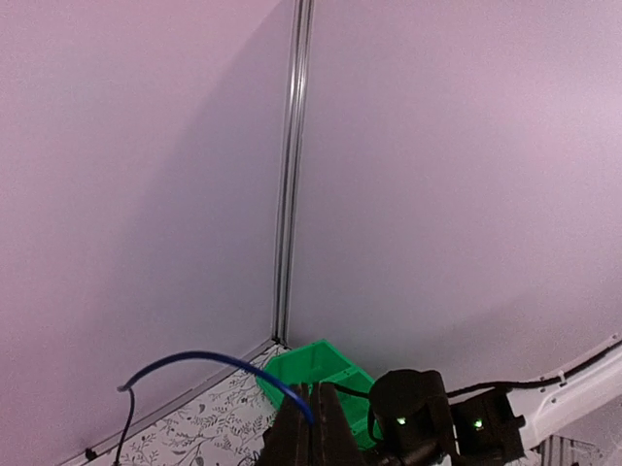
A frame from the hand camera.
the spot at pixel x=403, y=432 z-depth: 24.3 cm.
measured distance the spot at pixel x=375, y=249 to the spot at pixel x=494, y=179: 27.8 cm.
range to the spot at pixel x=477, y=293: 57.0 cm.
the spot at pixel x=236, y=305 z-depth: 72.0 cm.
